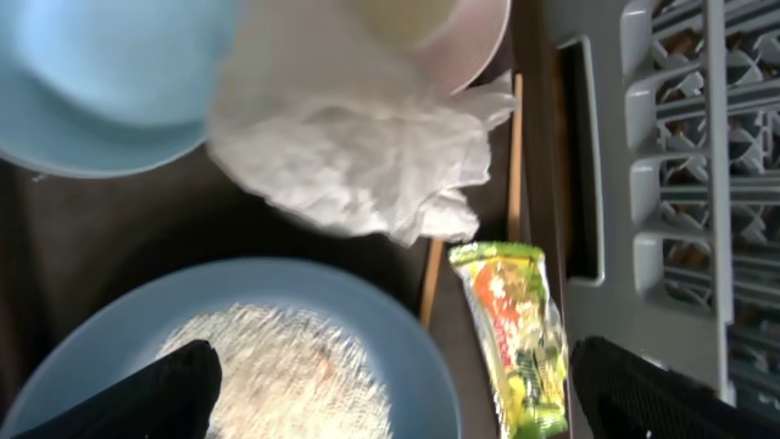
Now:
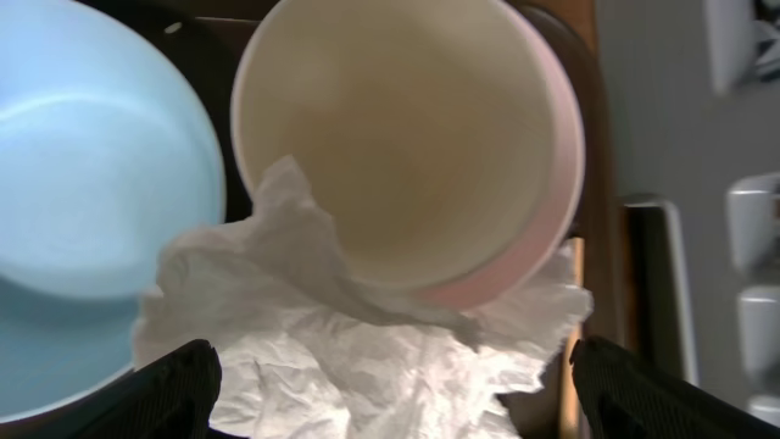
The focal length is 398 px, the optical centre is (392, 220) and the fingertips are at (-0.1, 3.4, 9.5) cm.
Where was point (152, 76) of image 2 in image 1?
out of view
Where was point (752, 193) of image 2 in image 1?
[638, 13]
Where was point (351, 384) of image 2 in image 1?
[350, 151]
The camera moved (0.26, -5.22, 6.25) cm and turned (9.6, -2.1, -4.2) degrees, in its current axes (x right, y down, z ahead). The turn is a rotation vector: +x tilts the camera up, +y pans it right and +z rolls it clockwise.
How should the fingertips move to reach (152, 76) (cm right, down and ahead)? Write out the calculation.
Match in image 1: out of view, so can't triangulate
Estimated depth: about 13.5 cm
Right of the camera: about -8.3 cm
Down from the camera: about -5.0 cm
Offset = (right, down, depth) - fingertips = (-8.3, -5.0, 13.5) - (-0.1, 3.4, 9.5) = (-8.2, -8.4, 4.0) cm
Between the fingers? no
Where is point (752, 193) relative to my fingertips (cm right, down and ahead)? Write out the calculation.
Match in image 1: (638, 13)
Lens distortion: small
With the camera's turn undone = (638, 13) rotated by (-9.6, 2.1, 4.2) degrees = (653, 106)
Parallax in x = 653 - 752 = -99 px
Pixels from centre = 653 - 392 = 261 px
Depth = (focal length * move right - pixels from centre * move ahead) / parallax = (398 * 0.26 - 261 * 6.25) / (-99) = (103.48 - 1631.25) / (-99) = -1527.77 / (-99) = 15.4 cm
Right of the camera: about 14.1 cm
Down from the camera: about -1.1 cm
Offset = (right, down, depth) - fingertips = (14.1, -1.1, 15.4) - (-0.1, 3.4, 9.5) = (14.2, -4.5, 5.9) cm
Between the fingers? no
